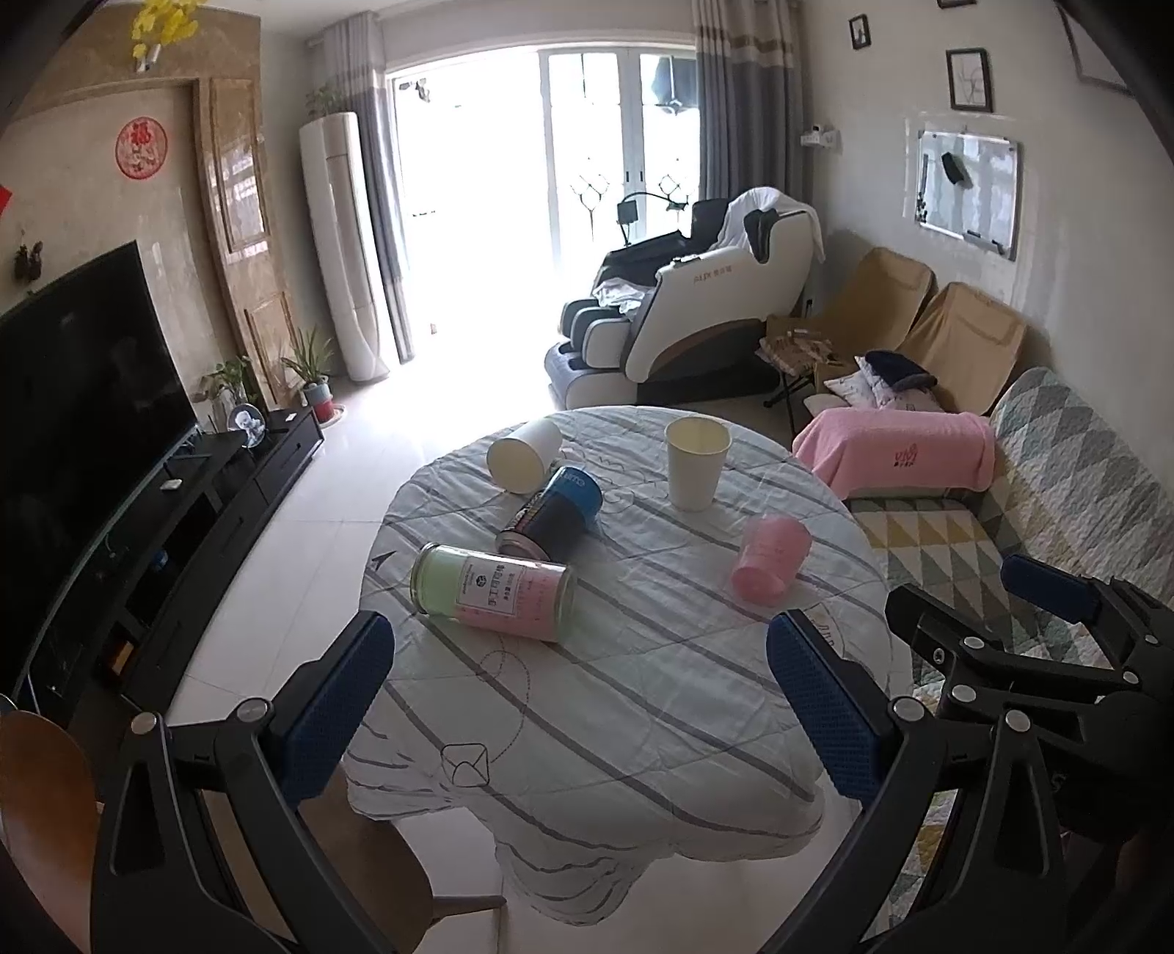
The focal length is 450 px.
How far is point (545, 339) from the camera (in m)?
2.895
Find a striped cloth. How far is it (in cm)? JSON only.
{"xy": [624, 698], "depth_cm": 32.7}
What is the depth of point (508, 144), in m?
2.317
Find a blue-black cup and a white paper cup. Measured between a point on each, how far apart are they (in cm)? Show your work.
Blue-black cup: at (551, 514), depth ≈ 41.9 cm
White paper cup: at (695, 463), depth ≈ 45.2 cm
Difference in the image plane ≈ 15.4 cm
Depth difference = 45.2 - 41.9 = 3.3 cm
Distance = √(difference in the image plane² + depth difference²) = √(15.4² + 3.3²) = 15.7 cm
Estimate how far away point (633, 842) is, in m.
0.251
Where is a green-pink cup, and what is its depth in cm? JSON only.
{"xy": [496, 591], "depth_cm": 35.0}
